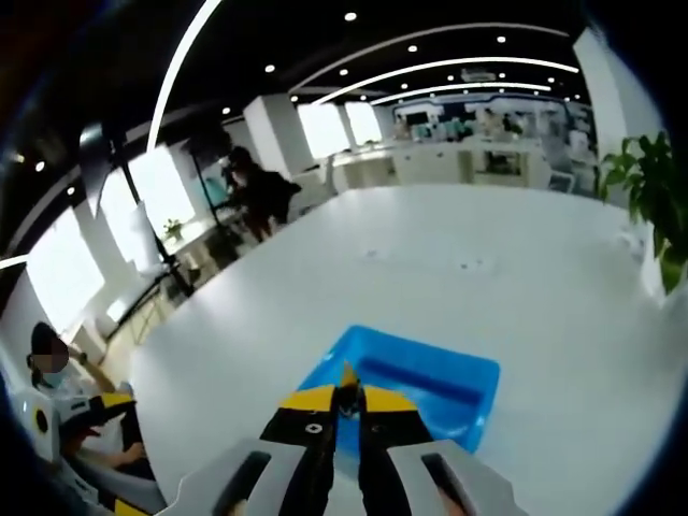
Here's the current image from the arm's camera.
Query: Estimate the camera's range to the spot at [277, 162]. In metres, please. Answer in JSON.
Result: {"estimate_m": 3.321}
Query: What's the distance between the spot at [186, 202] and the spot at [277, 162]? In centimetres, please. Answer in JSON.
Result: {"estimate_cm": 190.6}
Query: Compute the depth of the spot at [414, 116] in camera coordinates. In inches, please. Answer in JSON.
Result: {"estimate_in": 149.1}
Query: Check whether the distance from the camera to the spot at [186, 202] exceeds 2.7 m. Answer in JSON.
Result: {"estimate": true}
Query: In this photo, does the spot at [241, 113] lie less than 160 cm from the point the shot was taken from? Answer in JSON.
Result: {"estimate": false}
